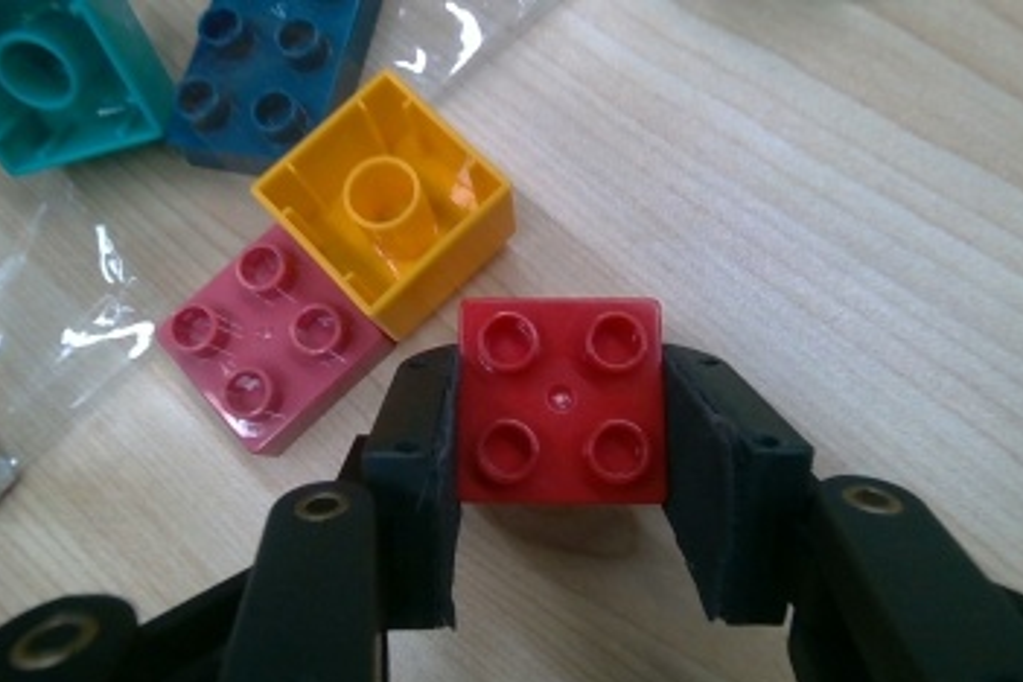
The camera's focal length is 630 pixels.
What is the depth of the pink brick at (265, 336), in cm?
11.6
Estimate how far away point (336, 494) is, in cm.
7.0
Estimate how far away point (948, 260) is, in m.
0.118
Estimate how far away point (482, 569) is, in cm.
11.3
